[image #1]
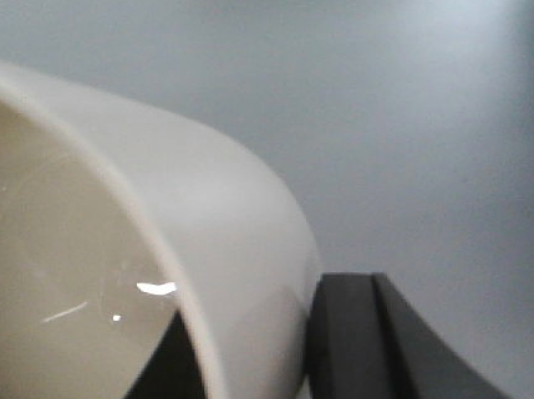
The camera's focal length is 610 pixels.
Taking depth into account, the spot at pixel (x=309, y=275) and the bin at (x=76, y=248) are 73mm apart.
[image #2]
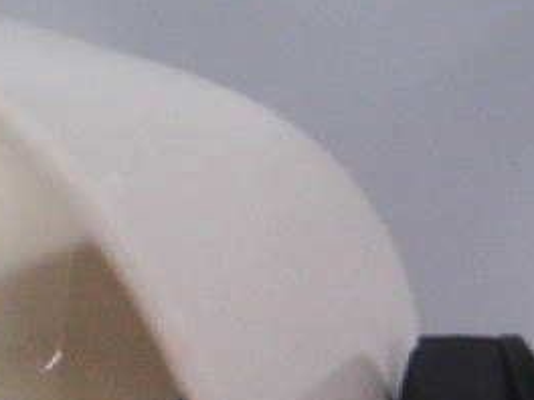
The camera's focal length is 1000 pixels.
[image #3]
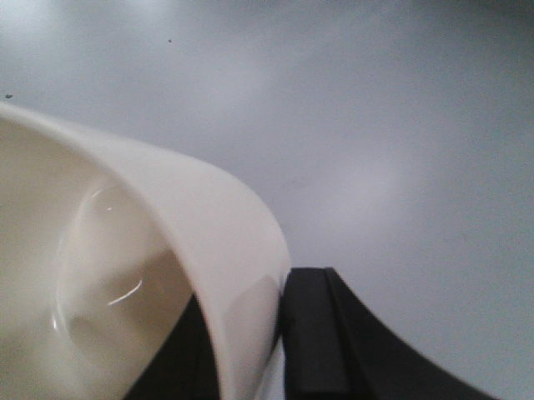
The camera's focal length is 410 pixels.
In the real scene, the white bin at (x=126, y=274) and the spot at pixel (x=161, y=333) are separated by 27mm, point to point.
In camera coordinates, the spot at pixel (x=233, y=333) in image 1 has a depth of 80mm.
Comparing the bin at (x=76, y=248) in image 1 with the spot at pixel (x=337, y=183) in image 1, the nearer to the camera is the bin at (x=76, y=248) in image 1.
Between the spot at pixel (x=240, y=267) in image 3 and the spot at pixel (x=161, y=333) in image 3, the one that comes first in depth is the spot at pixel (x=240, y=267) in image 3.
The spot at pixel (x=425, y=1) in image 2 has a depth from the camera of 1496mm.
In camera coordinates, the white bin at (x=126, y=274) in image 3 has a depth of 163mm.
